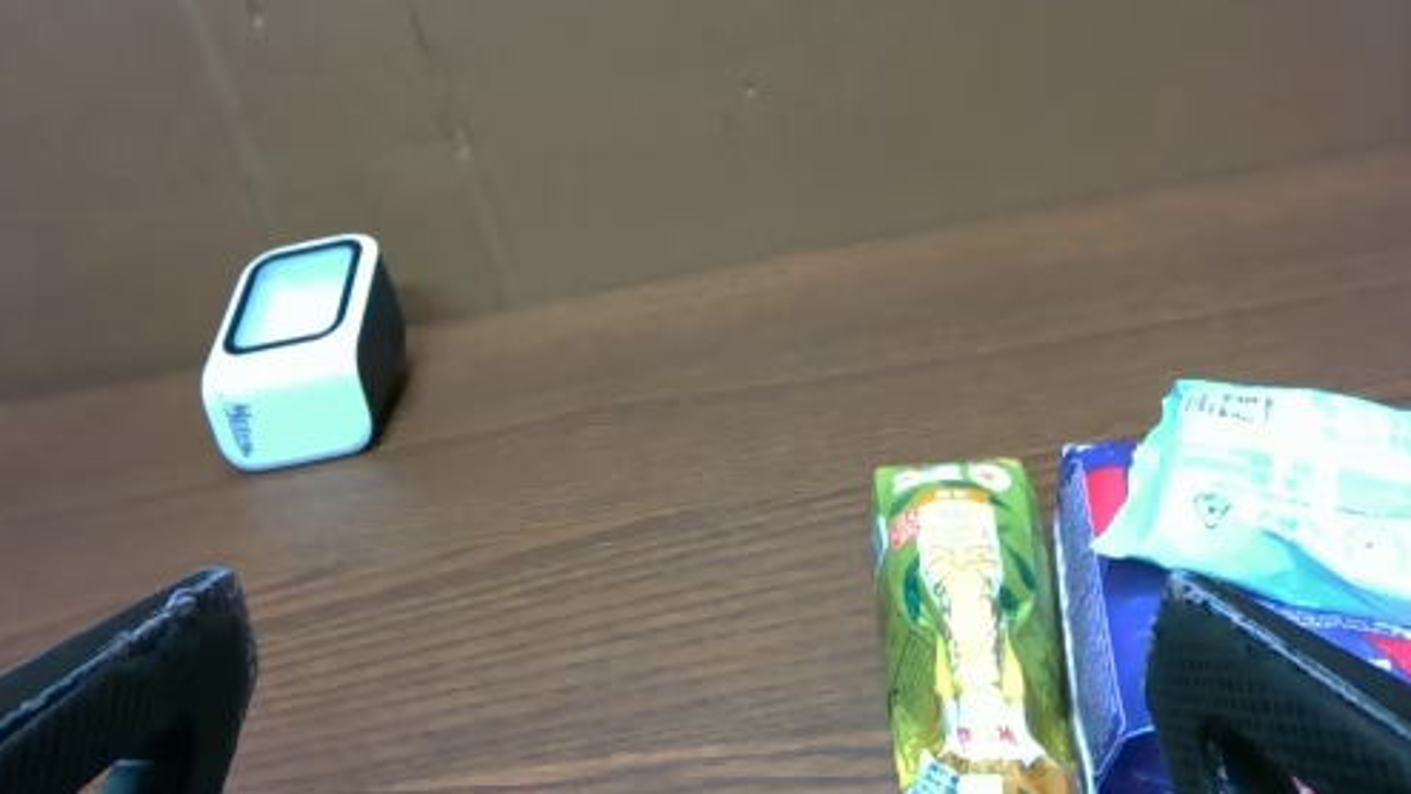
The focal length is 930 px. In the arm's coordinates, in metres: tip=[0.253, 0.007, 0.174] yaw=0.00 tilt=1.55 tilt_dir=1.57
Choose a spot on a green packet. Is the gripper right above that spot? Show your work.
Green packet: pixel (966, 598)
Where the gripper would land: below the picture
Gap right in the picture ≈ 0.052 m
Gap up in the picture ≈ 0.135 m
Picture right, in the arm's axes = (cos(yaw), sin(yaw)) = (cos(0.00), sin(0.00)) = (1.000, 0.000)
Picture up, in the arm's axes = (-sin(yaw), cos(yaw)) = (0.000, 1.000)
Move = gap right · picture right + gap up · picture up = 0.052 · (1.000, 0.000) + 0.135 · (0.000, 1.000) = (0.052, 0.135) m
Target = tip + move = (0.253, 0.007) + (0.052, 0.135) = (0.305, 0.142) m
Length of the move = √(0.052² + 0.135²) = 0.145 m
Lined up (within 0.02 m)? 0.145 ≥ 0.02, so no
